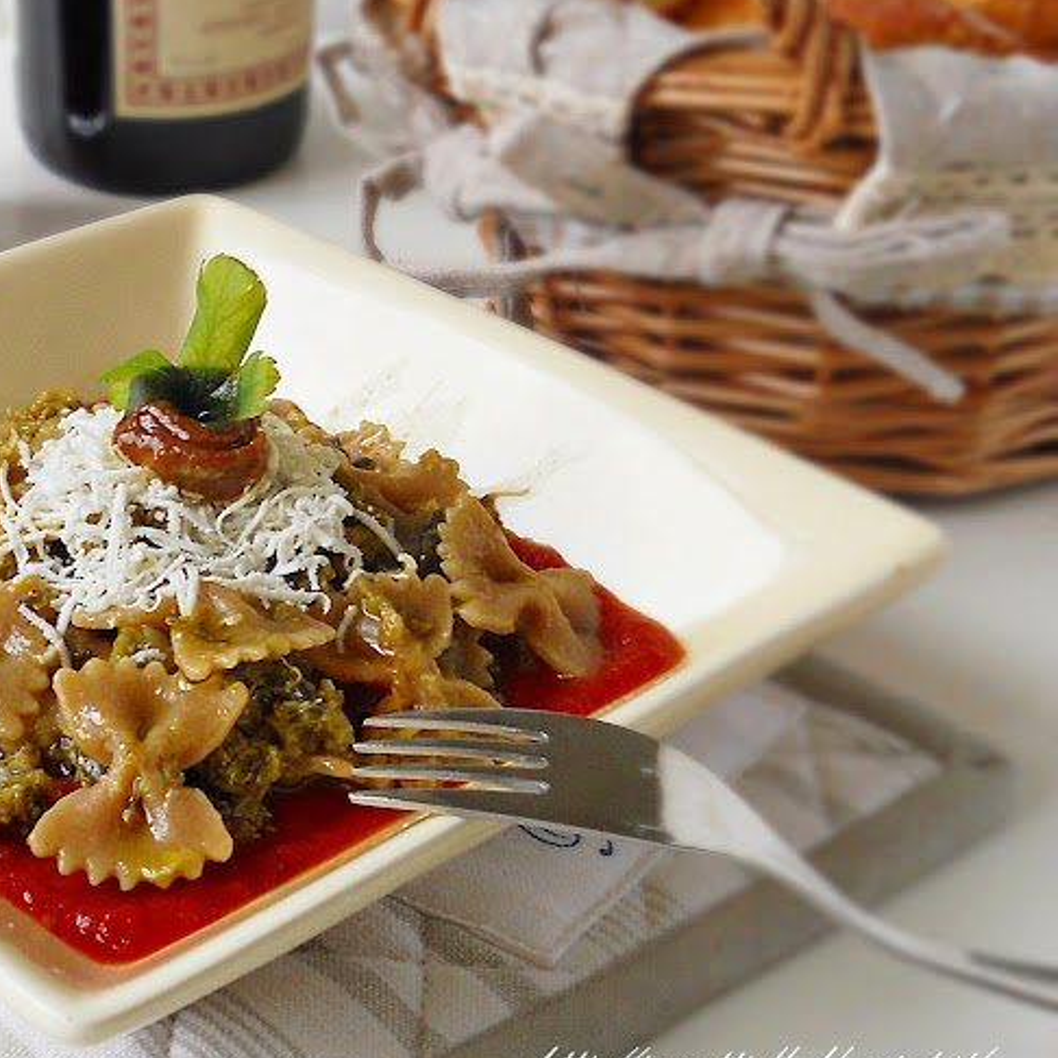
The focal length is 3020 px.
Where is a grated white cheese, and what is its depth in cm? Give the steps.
Position in the image: (168, 525)
Edge pixels: (3, 521), (342, 530)
Span in the image = √((342 - 3)² + (530 - 521)²) = 339 px
True span ≈ 5.5 cm
Distance = focal length × true span / span in the image = 3020 × 5.5 / 339 = 49.0 cm
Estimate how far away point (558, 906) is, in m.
0.490
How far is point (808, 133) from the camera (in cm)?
57.4
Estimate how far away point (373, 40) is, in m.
0.649
